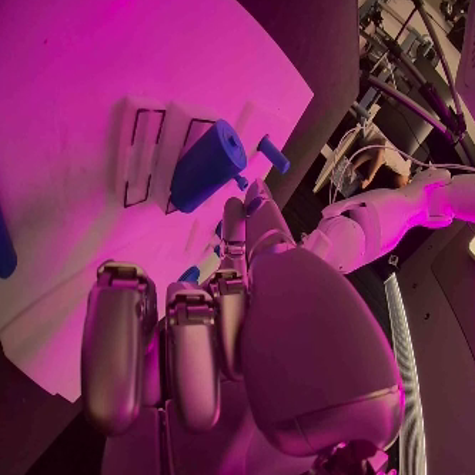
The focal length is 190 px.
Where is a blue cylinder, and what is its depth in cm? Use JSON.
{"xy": [218, 156], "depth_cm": 10.9}
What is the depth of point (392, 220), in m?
0.329
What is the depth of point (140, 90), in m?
0.074
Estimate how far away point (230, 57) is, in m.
0.104
